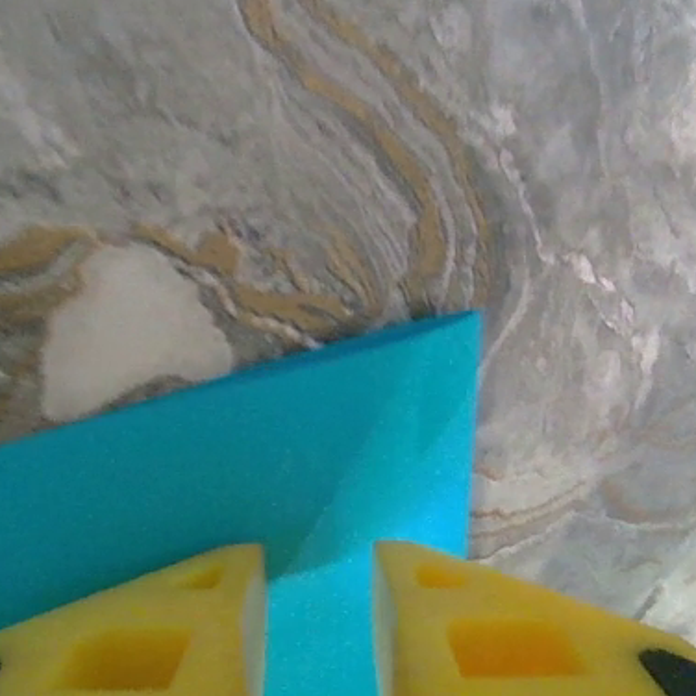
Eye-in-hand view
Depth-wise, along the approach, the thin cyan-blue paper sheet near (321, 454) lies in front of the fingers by 7 mm.
